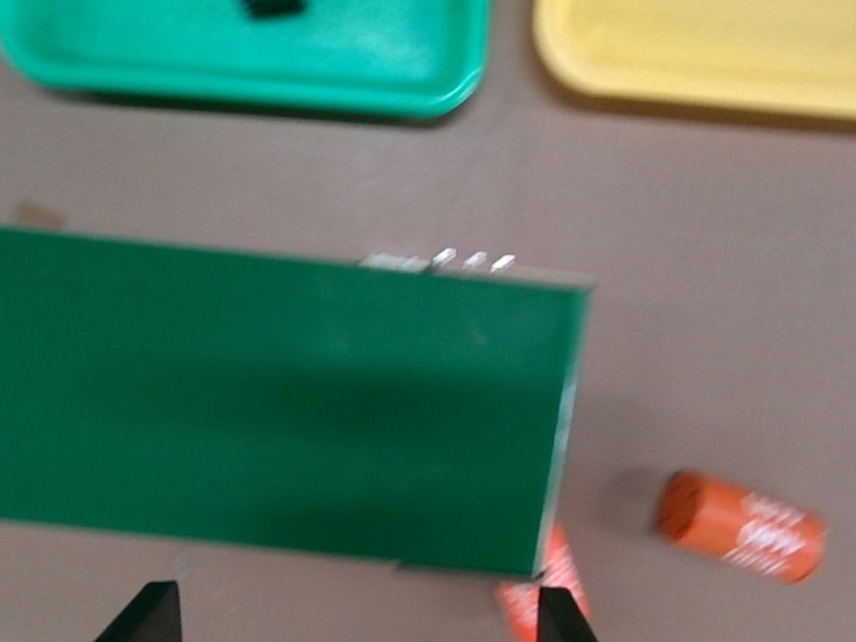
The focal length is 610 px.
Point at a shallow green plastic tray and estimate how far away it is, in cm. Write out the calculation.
Position in the image: (361, 55)
Edges: (8, 59), (483, 59)
Apparent size = 483 - 8 = 475 px
Actual size ~ 24.6 cm
Depth = focal length * actual size / apparent size = 610 * 24.6 / 475 = 31.6 cm
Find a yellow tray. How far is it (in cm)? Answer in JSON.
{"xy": [787, 55], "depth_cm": 33.2}
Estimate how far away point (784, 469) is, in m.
0.38
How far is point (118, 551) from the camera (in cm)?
38.8
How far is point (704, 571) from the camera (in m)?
0.39
